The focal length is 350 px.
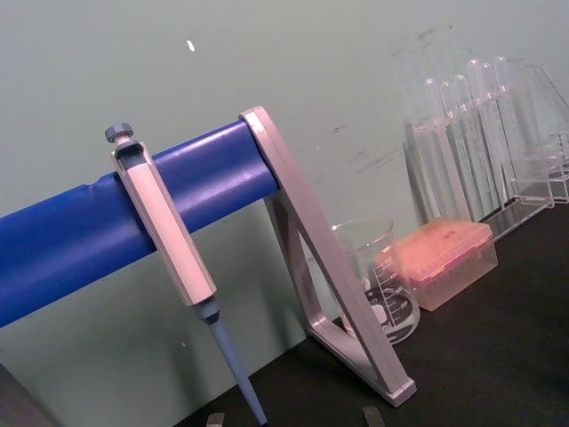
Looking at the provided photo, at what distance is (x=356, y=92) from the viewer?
0.542 m

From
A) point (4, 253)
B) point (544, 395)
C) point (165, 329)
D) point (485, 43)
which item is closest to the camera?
point (4, 253)

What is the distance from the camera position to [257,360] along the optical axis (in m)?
0.499

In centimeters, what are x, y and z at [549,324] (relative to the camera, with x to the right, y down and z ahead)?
(29.9, 13.1, 39.3)

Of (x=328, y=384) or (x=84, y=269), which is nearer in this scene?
(x=84, y=269)

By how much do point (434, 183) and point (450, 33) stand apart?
26.3 cm

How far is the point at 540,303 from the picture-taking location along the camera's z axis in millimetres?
422

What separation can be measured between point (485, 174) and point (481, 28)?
0.267 meters

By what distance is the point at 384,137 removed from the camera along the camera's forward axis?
0.568 metres

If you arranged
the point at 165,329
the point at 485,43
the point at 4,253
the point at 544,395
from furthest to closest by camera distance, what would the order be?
the point at 485,43, the point at 165,329, the point at 544,395, the point at 4,253

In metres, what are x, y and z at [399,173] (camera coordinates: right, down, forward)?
(0.190, -0.059, 0.586)

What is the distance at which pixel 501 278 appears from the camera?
0.484 metres

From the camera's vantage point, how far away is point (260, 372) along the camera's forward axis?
19.37 inches

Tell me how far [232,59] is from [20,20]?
0.766 feet

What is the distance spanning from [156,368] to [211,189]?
0.296 m

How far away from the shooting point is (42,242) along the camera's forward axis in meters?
0.241

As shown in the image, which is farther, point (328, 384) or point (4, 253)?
point (328, 384)

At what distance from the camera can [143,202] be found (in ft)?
0.814

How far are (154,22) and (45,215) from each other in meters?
0.296

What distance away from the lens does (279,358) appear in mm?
503

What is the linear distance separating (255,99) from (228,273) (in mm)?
242

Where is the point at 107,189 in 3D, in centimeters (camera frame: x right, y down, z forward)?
(-13.3, -1.4, 25.9)
